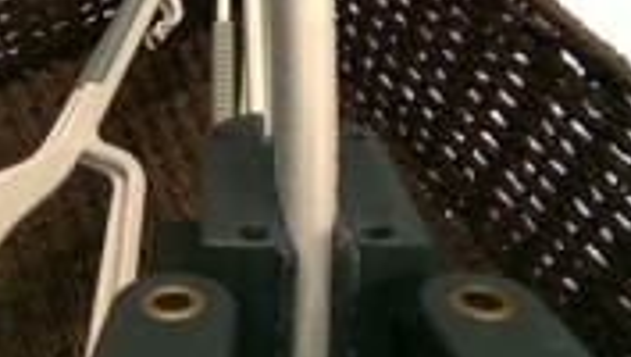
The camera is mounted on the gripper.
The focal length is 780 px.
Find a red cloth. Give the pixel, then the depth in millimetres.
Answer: I can't answer that: there isn't a red cloth in the photo.
